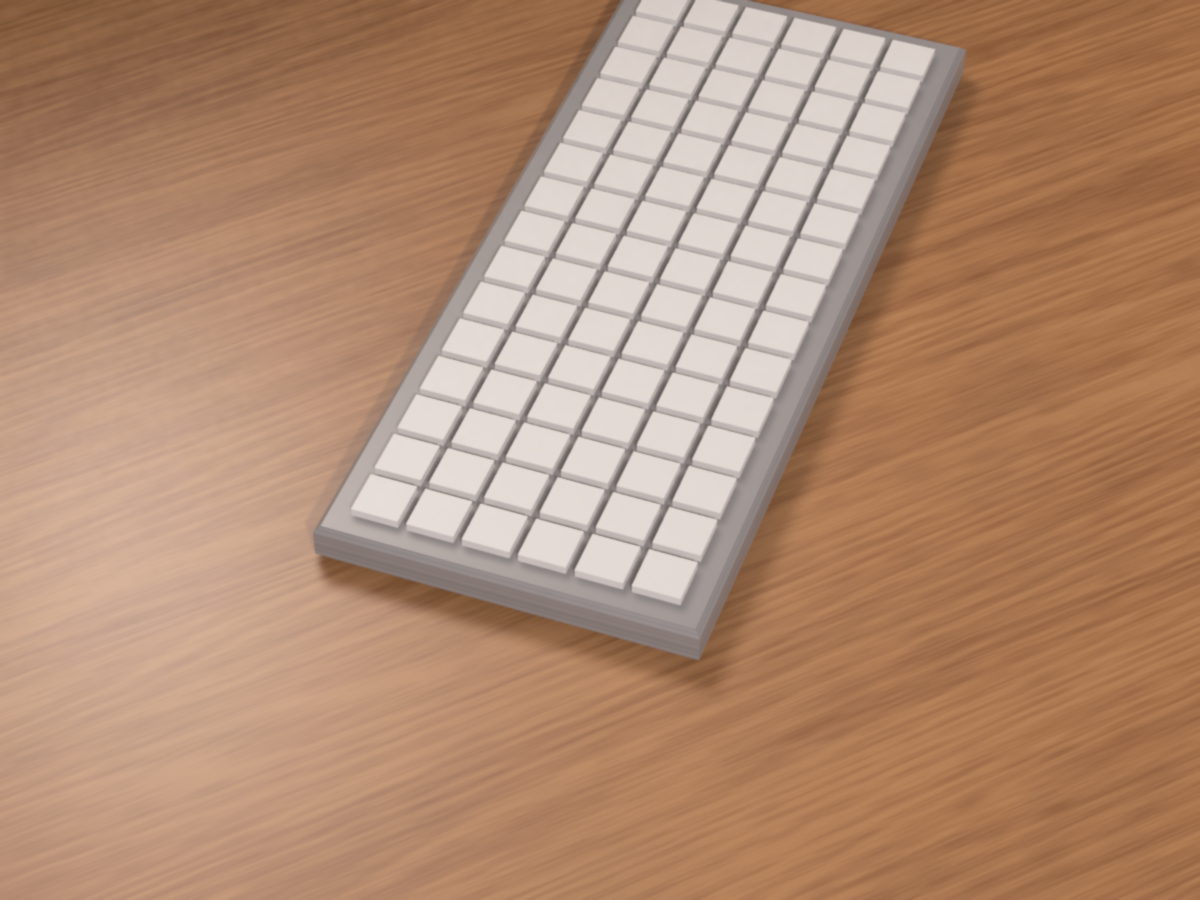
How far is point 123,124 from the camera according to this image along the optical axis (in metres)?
1.146

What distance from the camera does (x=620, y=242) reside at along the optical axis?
1.075m

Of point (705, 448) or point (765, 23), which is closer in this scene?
point (705, 448)

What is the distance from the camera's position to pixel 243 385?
105.3 cm

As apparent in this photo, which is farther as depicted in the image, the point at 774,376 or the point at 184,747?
the point at 774,376

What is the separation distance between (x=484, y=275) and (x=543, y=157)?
0.209 ft

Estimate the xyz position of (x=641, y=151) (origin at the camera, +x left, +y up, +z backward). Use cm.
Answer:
(-1.5, 10.6, -110.7)

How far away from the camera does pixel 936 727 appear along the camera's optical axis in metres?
0.950

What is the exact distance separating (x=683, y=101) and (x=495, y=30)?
9.5 centimetres

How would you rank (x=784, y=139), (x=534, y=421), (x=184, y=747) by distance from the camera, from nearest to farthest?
(x=184, y=747)
(x=534, y=421)
(x=784, y=139)

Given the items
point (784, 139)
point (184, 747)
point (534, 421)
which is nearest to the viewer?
point (184, 747)

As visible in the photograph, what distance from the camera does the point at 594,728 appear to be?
37.45 inches

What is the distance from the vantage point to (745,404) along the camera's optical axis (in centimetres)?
102.1

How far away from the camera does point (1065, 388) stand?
1.048 metres

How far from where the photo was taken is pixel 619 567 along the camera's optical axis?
38.31 inches

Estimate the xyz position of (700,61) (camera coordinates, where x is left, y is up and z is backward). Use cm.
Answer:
(-3.7, 14.2, -114.2)

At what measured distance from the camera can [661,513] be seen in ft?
3.256

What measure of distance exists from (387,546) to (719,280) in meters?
0.159

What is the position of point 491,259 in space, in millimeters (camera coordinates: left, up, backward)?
(37, 66, -1074)

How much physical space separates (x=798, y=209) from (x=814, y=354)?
0.069 metres

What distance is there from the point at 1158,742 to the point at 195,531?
31.3 centimetres

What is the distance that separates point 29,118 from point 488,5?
17.9 centimetres

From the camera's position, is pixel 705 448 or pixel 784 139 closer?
pixel 705 448
